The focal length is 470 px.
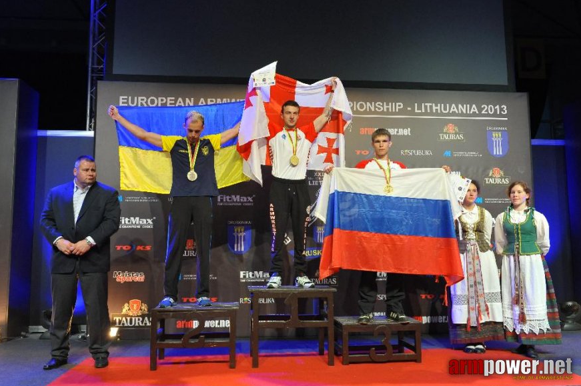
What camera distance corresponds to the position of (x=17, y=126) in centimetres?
489

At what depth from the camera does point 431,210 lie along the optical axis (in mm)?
4002

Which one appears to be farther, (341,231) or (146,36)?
(146,36)

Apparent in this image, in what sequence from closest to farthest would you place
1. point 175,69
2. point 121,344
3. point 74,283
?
point 74,283
point 121,344
point 175,69

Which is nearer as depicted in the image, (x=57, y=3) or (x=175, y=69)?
(x=175, y=69)

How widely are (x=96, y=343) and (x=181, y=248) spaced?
3.16 feet

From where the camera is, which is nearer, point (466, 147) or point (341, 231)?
point (341, 231)

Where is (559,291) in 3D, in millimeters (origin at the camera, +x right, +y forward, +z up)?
(3199, 5609, -1164)

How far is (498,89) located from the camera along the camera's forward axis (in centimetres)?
570

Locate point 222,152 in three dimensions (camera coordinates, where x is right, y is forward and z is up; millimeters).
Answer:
(-674, 4667, 403)

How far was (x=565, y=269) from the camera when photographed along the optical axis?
18.5 feet

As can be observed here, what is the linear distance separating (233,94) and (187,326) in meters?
2.51

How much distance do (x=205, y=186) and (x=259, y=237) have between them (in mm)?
1232

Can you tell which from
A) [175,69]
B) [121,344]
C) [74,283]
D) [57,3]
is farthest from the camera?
[57,3]

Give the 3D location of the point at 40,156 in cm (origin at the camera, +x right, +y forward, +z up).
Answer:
(-281, 530, 41)

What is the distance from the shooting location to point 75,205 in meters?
3.73

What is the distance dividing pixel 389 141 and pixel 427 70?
6.70 ft

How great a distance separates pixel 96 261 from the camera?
12.0ft

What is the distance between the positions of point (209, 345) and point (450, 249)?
2.09 metres

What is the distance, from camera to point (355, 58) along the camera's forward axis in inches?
221

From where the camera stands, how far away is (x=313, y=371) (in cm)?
349

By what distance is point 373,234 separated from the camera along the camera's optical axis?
12.9 ft

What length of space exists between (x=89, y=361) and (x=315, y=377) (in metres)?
1.86
